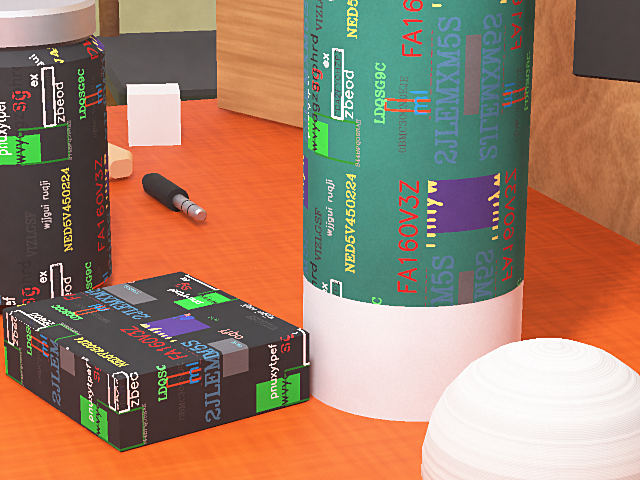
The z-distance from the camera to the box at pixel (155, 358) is 53.2 centimeters.
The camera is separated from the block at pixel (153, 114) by 91.3 centimeters.
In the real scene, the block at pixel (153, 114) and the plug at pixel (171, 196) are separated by 13.6 centimeters, point to point.
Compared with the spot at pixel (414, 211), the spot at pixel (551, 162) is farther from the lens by 28.4 centimeters.
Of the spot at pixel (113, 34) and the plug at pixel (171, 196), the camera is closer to the plug at pixel (171, 196).
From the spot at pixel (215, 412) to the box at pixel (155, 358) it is 2.8 centimeters.
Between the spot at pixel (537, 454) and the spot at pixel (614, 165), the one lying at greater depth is the spot at pixel (614, 165).
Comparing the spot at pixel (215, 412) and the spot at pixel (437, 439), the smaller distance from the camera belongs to the spot at pixel (437, 439).
